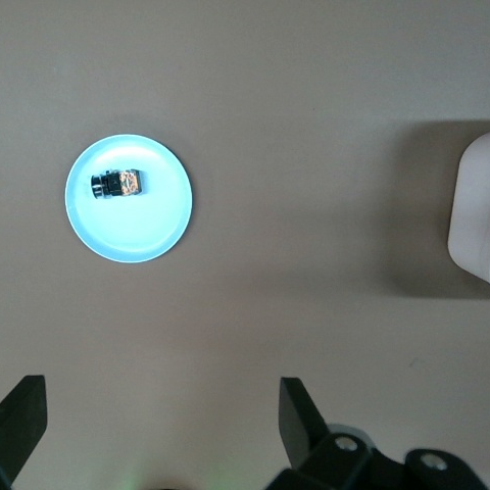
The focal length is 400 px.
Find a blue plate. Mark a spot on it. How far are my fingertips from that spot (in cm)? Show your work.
Where the fingertips would meet: at (163, 398), depth ≈ 16.4 cm
Blue plate: at (131, 229), depth ≈ 59.5 cm
Ahead = object depth - fingertip depth = 59.5 - 16.4 = 43.1 cm
Right of the fingertips ≈ -7.5 cm
Down from the fingertips ≈ -9.3 cm
Total distance = √(ahead² + right² + down²) = √(43.1² + (-7.5)² + (-9.3)²) = 44.7 cm
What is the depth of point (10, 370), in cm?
66.2
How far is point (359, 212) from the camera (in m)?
0.576
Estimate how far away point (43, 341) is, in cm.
64.7
